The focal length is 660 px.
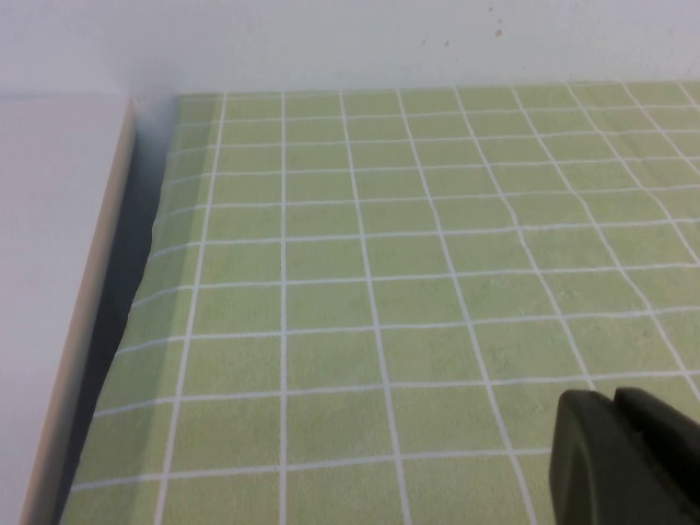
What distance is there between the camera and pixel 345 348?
1.153ft

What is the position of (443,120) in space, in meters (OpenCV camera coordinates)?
(0.083, -0.128, 0.563)

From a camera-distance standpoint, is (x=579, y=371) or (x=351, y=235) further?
(x=351, y=235)

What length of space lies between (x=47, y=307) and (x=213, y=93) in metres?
0.292

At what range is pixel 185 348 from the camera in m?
0.351

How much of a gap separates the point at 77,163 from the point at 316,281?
0.769 feet

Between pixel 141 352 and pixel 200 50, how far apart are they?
1.073 ft

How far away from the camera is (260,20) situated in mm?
564

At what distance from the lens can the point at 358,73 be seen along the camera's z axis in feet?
1.982

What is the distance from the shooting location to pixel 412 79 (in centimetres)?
61.2

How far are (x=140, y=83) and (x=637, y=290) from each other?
0.445 meters

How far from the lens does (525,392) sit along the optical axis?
1.078 feet

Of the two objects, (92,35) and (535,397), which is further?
(92,35)

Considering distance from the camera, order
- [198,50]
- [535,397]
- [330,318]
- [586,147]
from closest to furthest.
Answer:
[535,397]
[330,318]
[586,147]
[198,50]

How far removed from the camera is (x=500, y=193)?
473mm

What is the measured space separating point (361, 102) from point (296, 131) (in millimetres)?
79

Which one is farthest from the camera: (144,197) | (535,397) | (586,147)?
(144,197)

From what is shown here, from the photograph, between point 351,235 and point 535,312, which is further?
point 351,235

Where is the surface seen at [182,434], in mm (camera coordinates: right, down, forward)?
(-76, 76, 307)

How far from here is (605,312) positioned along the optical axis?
375 millimetres

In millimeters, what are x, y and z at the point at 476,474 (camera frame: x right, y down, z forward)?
(57, 89, 292)

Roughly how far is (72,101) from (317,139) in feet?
0.755

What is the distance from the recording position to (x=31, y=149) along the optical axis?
1.711 feet
